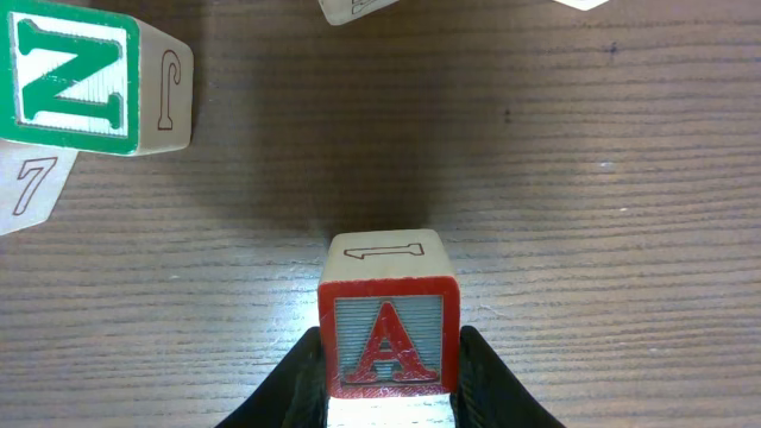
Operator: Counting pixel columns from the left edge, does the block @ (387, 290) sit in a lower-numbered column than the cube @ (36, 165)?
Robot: no
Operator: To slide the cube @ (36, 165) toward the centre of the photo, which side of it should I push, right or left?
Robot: left
